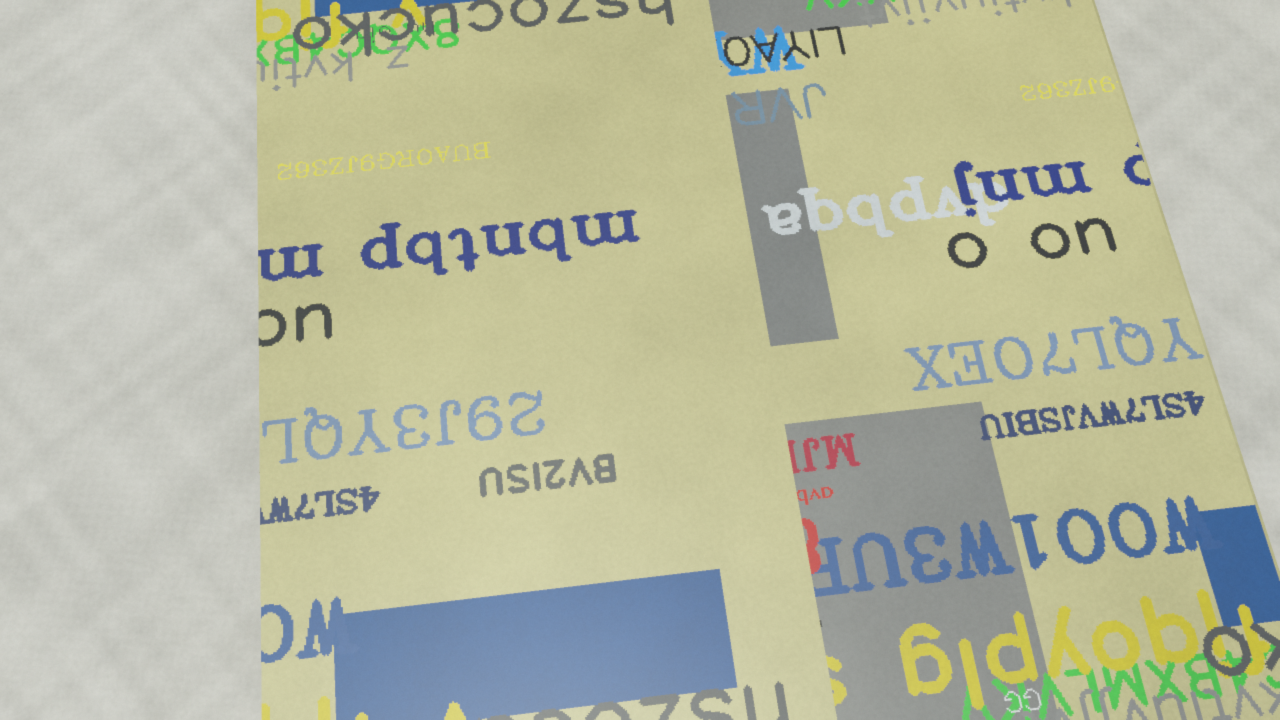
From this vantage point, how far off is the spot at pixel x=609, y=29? Roughly 29.7 cm.
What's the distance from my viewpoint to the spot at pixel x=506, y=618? Around 24.4 cm.
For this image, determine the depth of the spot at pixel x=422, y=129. 28.7 cm, roughly.
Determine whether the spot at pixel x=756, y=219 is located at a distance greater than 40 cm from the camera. no
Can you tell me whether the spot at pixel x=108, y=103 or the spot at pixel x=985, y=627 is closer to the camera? The spot at pixel x=985, y=627 is closer.
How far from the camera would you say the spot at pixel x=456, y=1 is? 30.1 cm, roughly.
